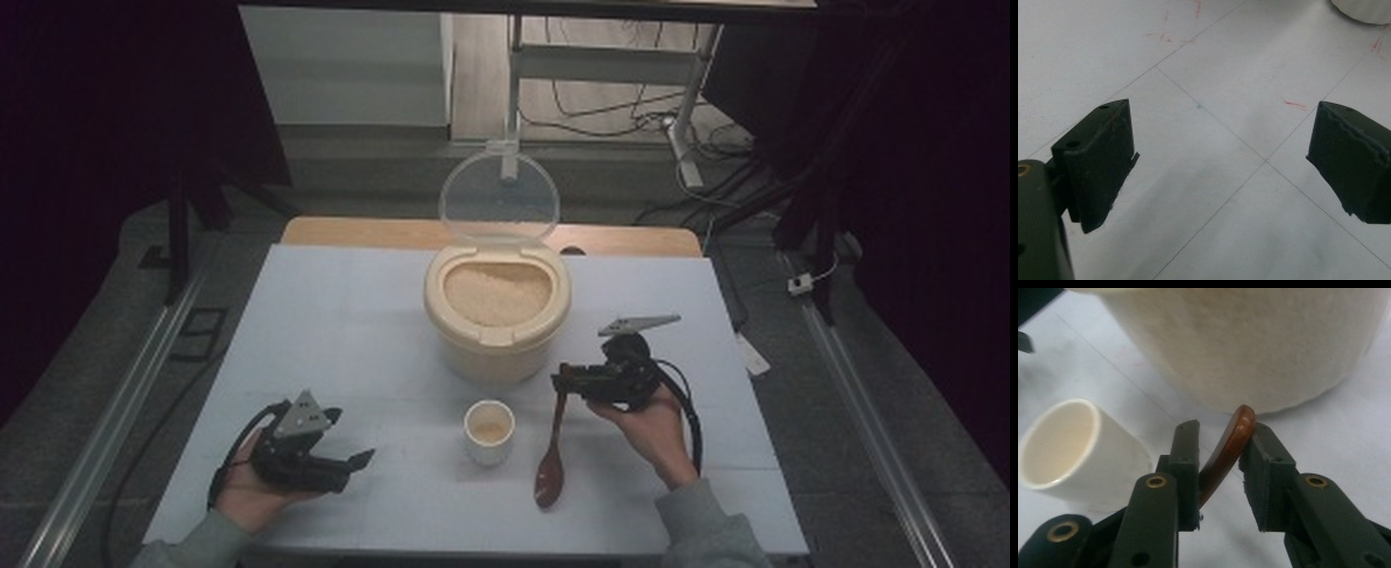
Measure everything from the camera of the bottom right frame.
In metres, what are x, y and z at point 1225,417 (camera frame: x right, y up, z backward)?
(0.016, 0.008, -0.204)

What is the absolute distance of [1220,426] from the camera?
0.662ft

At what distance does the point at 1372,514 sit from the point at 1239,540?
7.6 cm

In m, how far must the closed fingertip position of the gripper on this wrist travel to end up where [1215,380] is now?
0.04

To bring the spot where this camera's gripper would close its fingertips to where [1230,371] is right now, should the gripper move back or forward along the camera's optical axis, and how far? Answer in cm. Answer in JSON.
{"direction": "forward", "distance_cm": 1.9}

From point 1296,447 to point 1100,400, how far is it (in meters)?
0.20

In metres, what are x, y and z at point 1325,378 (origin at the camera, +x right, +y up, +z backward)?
(0.070, 0.029, -0.149)

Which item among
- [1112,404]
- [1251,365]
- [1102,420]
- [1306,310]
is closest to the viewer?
[1306,310]

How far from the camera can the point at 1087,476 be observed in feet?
0.48

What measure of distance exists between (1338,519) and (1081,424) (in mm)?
174

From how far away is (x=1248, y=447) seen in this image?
0.09 m

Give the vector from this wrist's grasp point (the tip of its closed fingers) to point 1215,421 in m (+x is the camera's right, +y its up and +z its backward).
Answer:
(0.003, 0.012, -0.093)

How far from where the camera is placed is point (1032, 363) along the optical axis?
14.09 inches

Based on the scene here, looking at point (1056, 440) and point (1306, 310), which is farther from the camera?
point (1056, 440)

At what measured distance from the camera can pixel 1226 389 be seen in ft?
0.48

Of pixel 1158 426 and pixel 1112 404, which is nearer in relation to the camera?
pixel 1158 426

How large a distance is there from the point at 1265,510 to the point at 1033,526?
0.743ft

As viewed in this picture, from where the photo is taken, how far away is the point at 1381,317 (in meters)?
0.14

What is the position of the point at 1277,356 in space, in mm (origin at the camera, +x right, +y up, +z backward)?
(35, 34, -122)

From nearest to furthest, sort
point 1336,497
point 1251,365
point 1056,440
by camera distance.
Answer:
point 1336,497 < point 1251,365 < point 1056,440

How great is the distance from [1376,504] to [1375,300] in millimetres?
106

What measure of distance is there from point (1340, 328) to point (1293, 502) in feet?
0.30

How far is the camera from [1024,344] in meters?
0.28

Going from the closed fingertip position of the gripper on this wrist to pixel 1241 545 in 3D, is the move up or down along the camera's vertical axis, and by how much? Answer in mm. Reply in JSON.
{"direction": "down", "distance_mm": 66}

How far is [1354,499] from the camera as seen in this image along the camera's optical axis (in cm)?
14.8

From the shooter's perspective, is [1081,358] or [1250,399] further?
[1081,358]

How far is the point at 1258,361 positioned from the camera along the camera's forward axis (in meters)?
0.12
